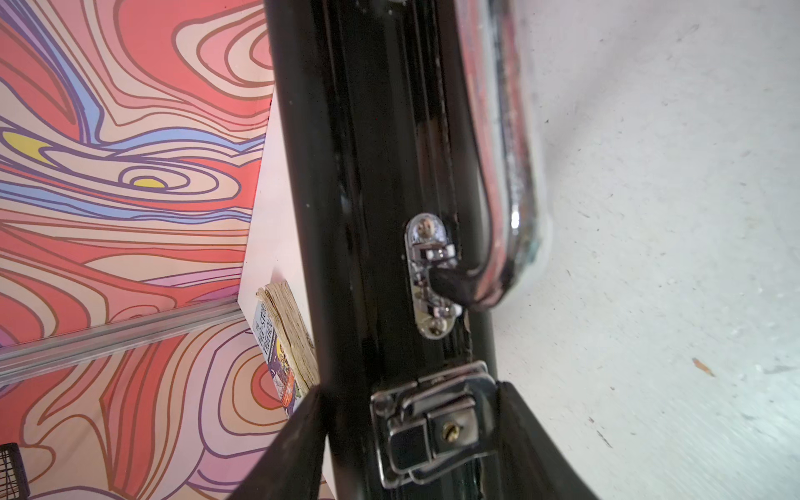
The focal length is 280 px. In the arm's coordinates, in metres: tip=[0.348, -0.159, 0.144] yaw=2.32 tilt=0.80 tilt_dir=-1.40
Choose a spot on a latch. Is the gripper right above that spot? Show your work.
Latch: at (434, 417)
Going straight down, the gripper lands at: (401, 404)
Gap right in the image ≈ 0.019 m
Gap up in the image ≈ 0.008 m (measured in the arm's xy plane; from this camera angle, the point appears below the landing spot)
Image right, in the arm's axes = (cos(yaw), sin(yaw)) = (cos(2.32), sin(2.32)) = (-0.681, 0.732)
Image up, in the arm's axes = (-sin(yaw), cos(yaw)) = (-0.732, -0.681)
Move = gap right · image right + gap up · image up = 0.019 · (-0.681, 0.732) + 0.008 · (-0.732, -0.681) = (-0.019, 0.008) m
New position = tip + move = (0.348, -0.159) + (-0.019, 0.008) = (0.329, -0.151) m
Length of the move = √((-0.019)² + 0.008²) = 0.021 m
Lined up (within 0.02 m)? 0.021 ≥ 0.02, so no
